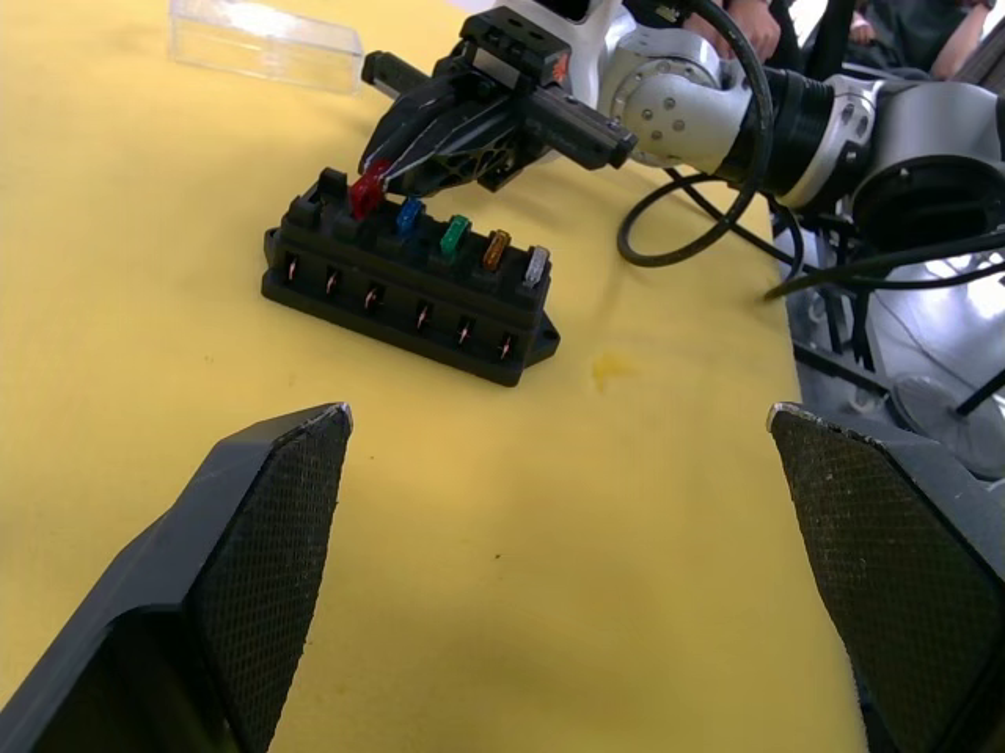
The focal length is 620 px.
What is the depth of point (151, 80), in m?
0.311
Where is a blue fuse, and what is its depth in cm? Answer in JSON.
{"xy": [413, 207], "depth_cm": 21.6}
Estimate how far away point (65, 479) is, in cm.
15.6
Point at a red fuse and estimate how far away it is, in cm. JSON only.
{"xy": [368, 189], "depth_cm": 21.3}
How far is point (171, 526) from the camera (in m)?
0.063
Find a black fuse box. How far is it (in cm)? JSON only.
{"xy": [382, 281], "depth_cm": 20.8}
